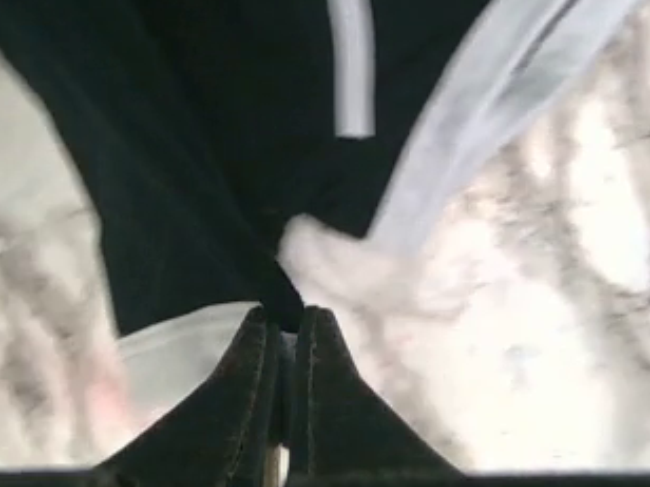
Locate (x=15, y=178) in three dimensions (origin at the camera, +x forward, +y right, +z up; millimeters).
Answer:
(291, -109, 23)

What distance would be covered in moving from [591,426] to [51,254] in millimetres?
216

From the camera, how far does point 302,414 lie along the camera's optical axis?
96 millimetres

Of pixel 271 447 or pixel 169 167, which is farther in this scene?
pixel 169 167

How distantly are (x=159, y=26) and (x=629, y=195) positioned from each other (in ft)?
0.56

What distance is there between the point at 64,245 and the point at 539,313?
0.575 ft

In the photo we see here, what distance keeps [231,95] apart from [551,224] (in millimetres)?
121

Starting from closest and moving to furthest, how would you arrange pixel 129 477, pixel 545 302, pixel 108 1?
pixel 129 477
pixel 108 1
pixel 545 302

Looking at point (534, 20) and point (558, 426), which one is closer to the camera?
point (534, 20)

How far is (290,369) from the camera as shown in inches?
4.43

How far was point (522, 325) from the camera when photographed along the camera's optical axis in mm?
309

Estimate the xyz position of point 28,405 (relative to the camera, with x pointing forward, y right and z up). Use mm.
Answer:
(325, -116, -63)

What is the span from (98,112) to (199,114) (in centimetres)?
3.3

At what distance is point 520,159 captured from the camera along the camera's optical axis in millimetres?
285

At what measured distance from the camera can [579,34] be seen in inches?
10.58

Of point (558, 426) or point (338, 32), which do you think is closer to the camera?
point (338, 32)

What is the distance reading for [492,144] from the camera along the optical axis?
0.28m

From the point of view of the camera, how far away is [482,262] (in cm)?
30.0

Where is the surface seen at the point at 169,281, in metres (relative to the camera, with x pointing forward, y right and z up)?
(0.293, -0.054, -0.013)

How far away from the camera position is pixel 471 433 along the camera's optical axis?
32.7 centimetres

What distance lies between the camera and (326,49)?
270 millimetres

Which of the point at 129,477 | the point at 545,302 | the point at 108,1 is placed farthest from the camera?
the point at 545,302

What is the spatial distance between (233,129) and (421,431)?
0.457 ft
